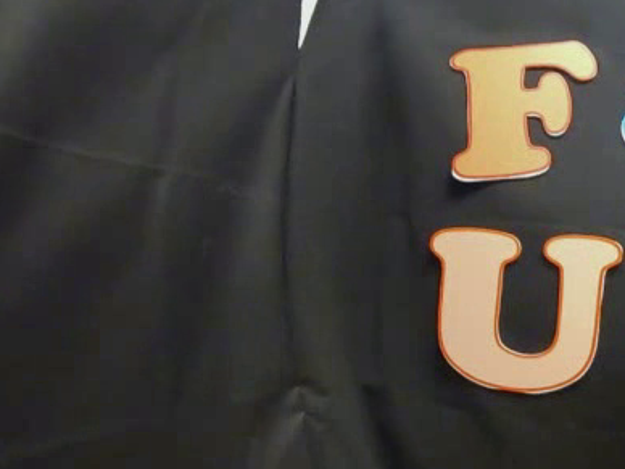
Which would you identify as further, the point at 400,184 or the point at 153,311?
the point at 400,184

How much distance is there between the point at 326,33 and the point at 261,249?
502 mm

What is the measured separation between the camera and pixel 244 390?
803 millimetres

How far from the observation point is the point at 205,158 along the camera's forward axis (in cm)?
78.5

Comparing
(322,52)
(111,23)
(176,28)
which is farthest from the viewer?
(322,52)

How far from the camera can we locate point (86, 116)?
59.6 cm

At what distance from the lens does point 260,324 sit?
86.2 centimetres

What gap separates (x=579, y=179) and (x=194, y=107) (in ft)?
2.115

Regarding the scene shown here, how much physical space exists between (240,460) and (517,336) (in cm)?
52.3

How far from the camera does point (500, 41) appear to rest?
865mm

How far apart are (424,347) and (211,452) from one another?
43.0 centimetres

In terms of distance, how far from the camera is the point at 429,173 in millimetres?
906

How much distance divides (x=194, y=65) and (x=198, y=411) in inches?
22.71

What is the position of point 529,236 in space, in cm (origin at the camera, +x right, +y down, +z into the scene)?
(36.0, 0.1, 80.4)

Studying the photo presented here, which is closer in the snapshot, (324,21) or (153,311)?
(153,311)

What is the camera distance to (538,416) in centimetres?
75.6

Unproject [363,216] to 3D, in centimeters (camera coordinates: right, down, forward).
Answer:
(9.2, -3.7, 94.5)

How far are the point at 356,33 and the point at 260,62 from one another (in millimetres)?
217

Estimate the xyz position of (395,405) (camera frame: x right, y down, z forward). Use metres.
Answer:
(0.140, 0.361, 0.909)

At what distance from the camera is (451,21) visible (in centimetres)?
92.1

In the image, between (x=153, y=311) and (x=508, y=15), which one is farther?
(x=508, y=15)

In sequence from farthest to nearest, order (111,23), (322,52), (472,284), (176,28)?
(322,52)
(472,284)
(176,28)
(111,23)

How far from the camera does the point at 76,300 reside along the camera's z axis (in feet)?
1.898
